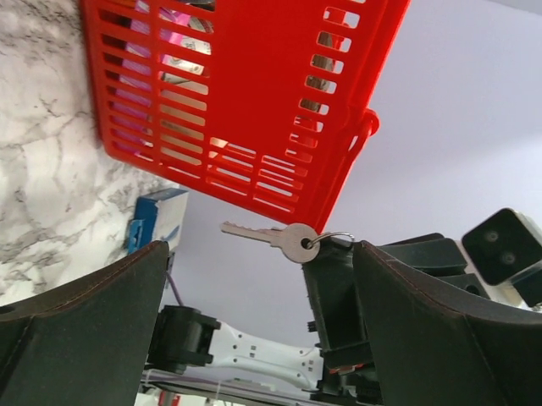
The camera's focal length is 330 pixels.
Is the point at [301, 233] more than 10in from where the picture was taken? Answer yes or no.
no
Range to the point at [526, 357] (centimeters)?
5.1cm
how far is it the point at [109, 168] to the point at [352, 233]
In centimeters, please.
56.1cm
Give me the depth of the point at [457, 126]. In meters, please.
0.754m
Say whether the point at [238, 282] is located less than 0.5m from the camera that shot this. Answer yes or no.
no
